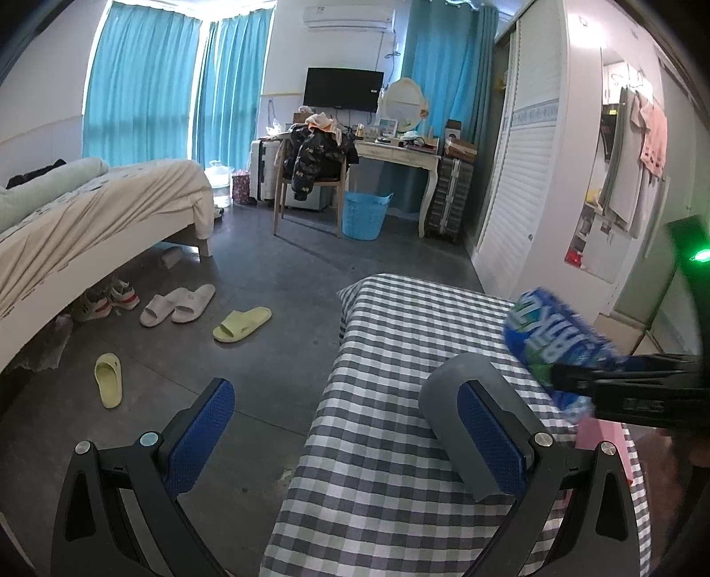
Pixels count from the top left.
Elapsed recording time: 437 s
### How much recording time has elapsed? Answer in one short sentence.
The elapsed recording time is 437 s.

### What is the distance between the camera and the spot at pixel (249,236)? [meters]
1.78 meters

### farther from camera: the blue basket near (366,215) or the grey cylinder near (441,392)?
the blue basket

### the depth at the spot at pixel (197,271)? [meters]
1.33 meters

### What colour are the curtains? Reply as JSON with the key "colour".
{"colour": "teal"}

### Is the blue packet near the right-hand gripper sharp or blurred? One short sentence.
It's blurred, and its printed text is smeared.

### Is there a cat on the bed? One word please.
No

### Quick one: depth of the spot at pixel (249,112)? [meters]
2.37 meters

